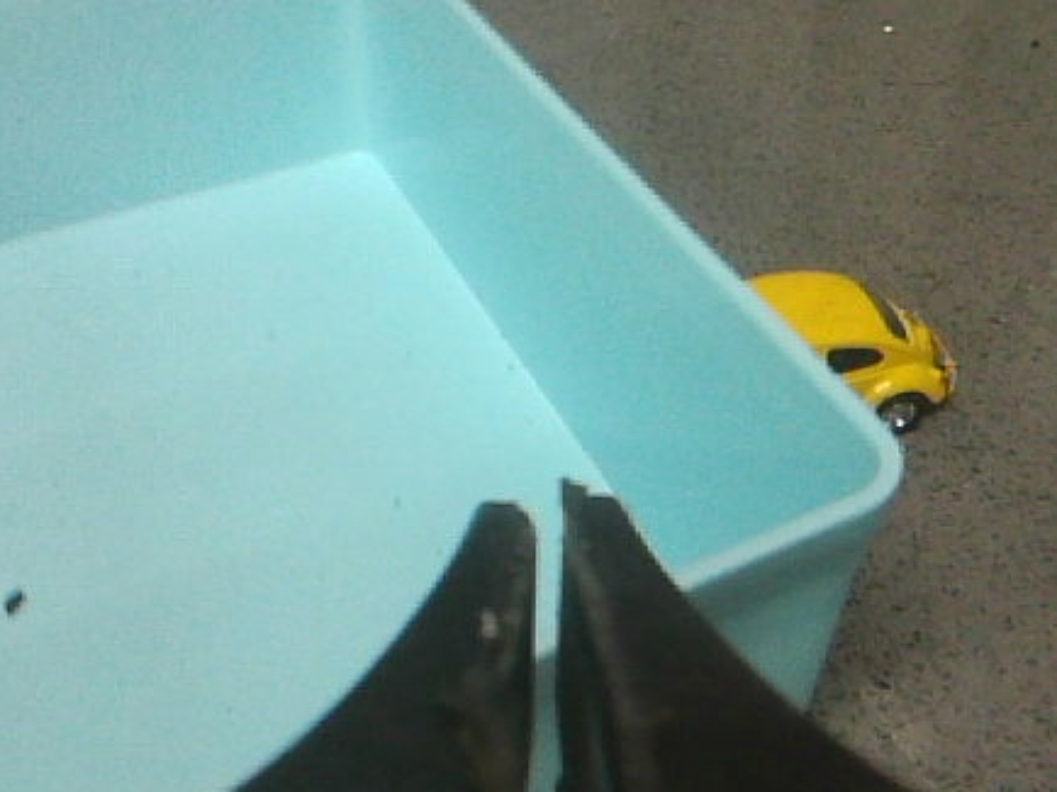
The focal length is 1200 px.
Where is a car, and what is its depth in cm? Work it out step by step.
Location: (856, 342)
Edges: (806, 272), (940, 406)
Size in pixels = √((940 − 806)² + (406 − 272)²) = 190 px
Real size ≈ 5.7 cm
Distance = focal length × real size ÷ size in pixels = 1200 × 5.7 ÷ 190 = 36.0 cm
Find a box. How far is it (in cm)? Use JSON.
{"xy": [130, 400], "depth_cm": 37.7}
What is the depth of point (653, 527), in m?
0.322
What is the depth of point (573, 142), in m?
0.305
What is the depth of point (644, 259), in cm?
28.6
